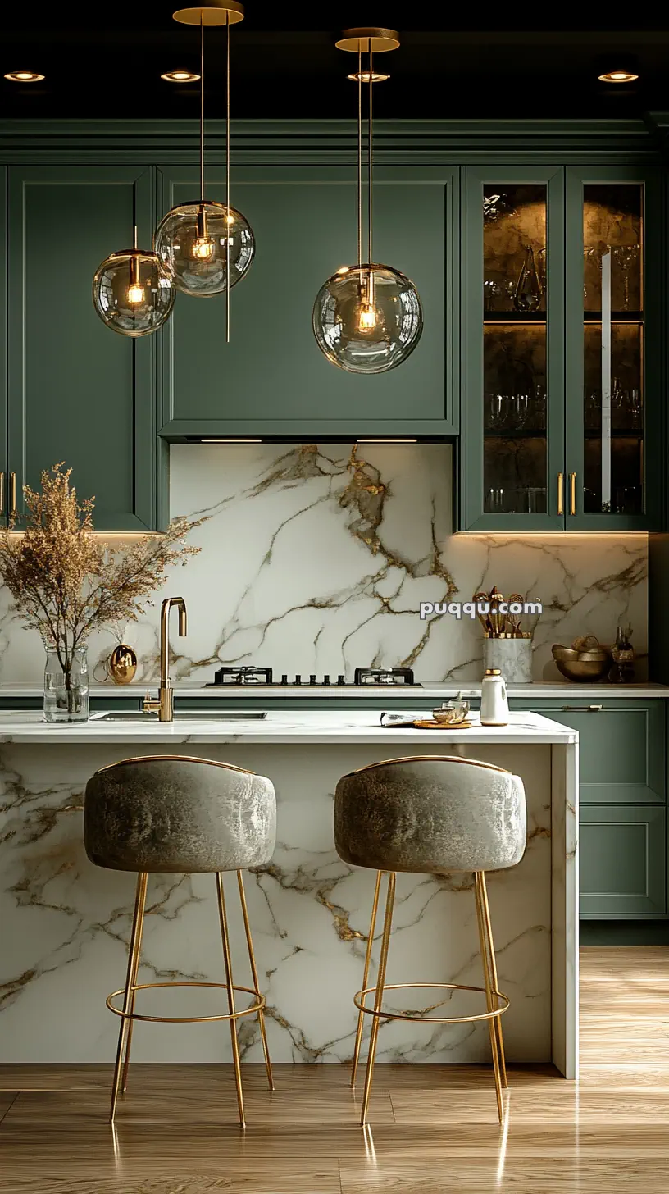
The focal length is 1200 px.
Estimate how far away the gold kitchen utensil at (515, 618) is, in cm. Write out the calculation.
Opposite edges: (512, 593), (518, 638)
Actual span ≈ 18.2 cm
Span in pixels = √((518 − 512)² + (638 − 593)²) = 45 px
Depth = focal length × actual span ÷ span in pixels = 1200 × 18.2 ÷ 45 = 485.3 cm
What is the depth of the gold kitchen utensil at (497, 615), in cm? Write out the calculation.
Opposite edges: (495, 585), (494, 638)
Actual span ≈ 20.8 cm
Span in pixels = √((495 − 494)² + (638 − 585)²) = 53 px
Depth = focal length × actual span ÷ span in pixels = 1200 × 20.8 ÷ 53 = 470.9 cm
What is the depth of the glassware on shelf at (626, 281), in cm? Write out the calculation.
Opposite edges: (625, 244), (626, 311)
Actual span ≈ 25.4 cm
Span in pixels = √((626 − 625)² + (311 − 244)²) = 67 px
Depth = focal length × actual span ÷ span in pixels = 1200 × 25.4 ÷ 67 = 454.9 cm
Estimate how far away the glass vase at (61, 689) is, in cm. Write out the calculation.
Opposite edges: (54, 650), (56, 722)
Actual span ≈ 19.4 cm
Span in pixels = √((56 − 54)² + (722 − 650)²) = 72 px
Depth = focal length × actual span ÷ span in pixels = 1200 × 19.4 ÷ 72 = 323.3 cm
